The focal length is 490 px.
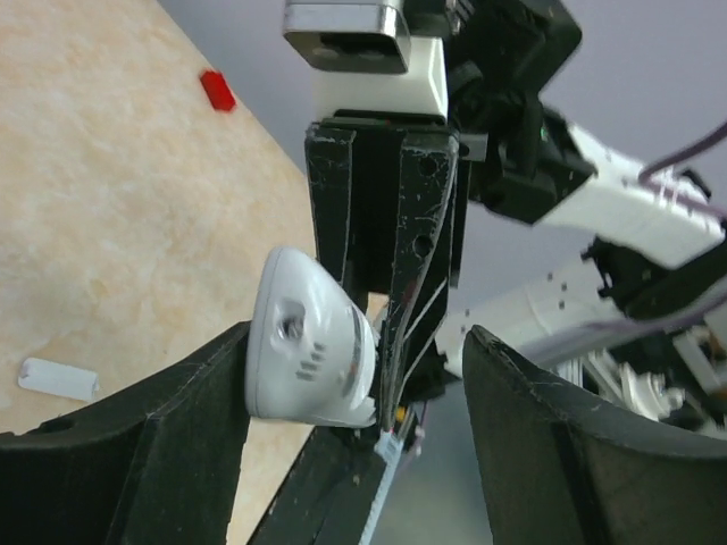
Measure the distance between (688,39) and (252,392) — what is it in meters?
0.755

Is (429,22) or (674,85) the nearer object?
(429,22)

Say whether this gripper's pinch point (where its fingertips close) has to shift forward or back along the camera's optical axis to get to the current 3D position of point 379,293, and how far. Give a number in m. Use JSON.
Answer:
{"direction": "forward", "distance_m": 0.087}

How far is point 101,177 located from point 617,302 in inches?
22.15

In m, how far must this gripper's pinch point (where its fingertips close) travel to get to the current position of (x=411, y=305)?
0.069

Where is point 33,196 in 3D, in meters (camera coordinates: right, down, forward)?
(-0.327, -0.075, 0.477)

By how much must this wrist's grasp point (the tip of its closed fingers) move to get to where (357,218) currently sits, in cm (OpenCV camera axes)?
(-0.1, -4.4, 7.2)

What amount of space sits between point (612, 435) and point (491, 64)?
0.221 meters

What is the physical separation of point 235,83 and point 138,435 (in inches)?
35.25

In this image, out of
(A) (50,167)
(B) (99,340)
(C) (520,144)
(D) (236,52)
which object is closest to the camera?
(C) (520,144)

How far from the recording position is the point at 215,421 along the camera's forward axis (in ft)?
0.349

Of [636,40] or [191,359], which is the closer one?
[191,359]

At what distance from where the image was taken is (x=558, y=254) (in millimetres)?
837

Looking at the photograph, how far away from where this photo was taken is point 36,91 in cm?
53.5

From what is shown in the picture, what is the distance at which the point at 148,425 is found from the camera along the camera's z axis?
2.95 inches

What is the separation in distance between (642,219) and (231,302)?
0.438 metres

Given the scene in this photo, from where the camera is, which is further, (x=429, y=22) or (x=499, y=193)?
(x=499, y=193)

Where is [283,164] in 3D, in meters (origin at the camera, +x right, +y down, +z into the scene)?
(-0.132, -0.179, 0.807)

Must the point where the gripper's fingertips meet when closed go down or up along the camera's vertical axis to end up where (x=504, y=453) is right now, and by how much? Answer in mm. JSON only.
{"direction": "down", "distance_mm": 20}

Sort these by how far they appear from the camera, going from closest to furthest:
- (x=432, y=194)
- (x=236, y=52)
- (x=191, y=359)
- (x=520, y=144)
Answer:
(x=191, y=359) → (x=432, y=194) → (x=520, y=144) → (x=236, y=52)

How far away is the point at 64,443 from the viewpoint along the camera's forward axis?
0.192 ft

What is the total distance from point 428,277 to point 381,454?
47.1 centimetres

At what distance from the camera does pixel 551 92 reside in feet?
2.345

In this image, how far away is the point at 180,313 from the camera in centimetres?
53.3

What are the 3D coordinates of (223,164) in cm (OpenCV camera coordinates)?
(-20.2, -15.6, 70.2)

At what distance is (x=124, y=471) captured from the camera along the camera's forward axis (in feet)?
0.217

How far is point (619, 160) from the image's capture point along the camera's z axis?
36.9cm
